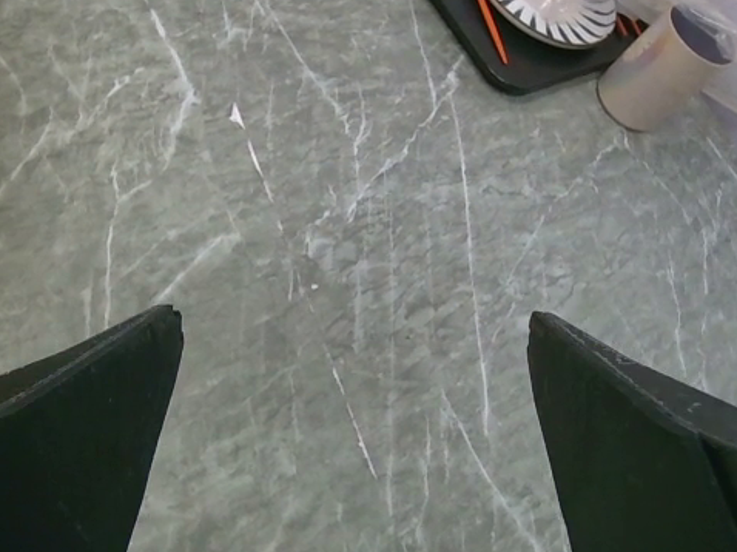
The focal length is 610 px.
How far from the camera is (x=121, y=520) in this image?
4.67 inches

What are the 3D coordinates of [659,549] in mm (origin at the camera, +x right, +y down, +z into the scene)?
(39, 37, 81)

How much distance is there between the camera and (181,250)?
441mm

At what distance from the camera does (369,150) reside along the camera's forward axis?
534 mm

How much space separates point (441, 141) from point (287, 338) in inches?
9.85

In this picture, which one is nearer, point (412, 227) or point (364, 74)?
point (412, 227)

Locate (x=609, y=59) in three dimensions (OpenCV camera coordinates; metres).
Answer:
(0.280, -0.252, 0.684)

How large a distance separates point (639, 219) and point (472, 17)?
282mm

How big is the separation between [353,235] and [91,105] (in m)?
0.23

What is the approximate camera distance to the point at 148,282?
1.392 feet

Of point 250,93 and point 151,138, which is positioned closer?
point 151,138

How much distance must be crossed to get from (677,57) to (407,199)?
314 mm

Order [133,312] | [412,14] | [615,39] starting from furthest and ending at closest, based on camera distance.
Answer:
1. [615,39]
2. [412,14]
3. [133,312]

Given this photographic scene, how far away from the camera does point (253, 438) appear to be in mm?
408

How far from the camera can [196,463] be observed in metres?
0.39

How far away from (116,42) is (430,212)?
29.9cm

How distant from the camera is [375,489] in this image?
1.386ft

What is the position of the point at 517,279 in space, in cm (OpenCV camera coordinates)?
(13.2, 0.3, 53.4)

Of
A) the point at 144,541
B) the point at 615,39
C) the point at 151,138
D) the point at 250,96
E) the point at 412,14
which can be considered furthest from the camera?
the point at 615,39

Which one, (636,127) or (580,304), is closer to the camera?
(580,304)

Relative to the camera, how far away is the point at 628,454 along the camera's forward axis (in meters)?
0.09

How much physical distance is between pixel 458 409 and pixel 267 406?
0.15 meters

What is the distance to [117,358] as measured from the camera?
0.12m
